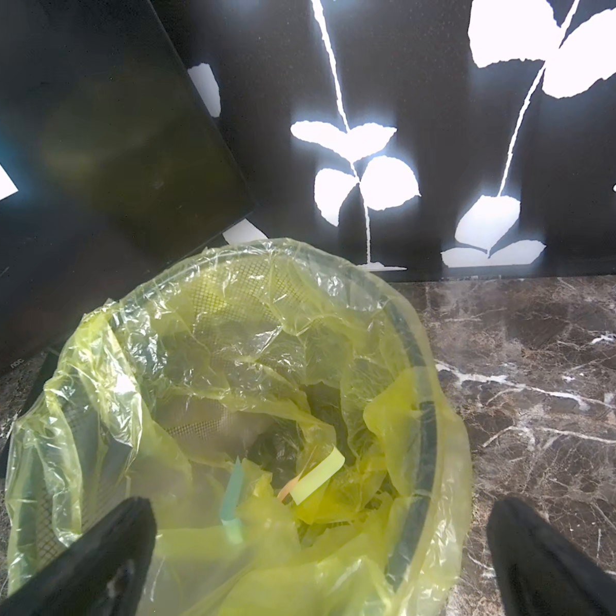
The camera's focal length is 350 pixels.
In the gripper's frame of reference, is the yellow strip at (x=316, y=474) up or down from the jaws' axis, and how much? 0.220 m down
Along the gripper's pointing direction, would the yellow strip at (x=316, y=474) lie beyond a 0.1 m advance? yes
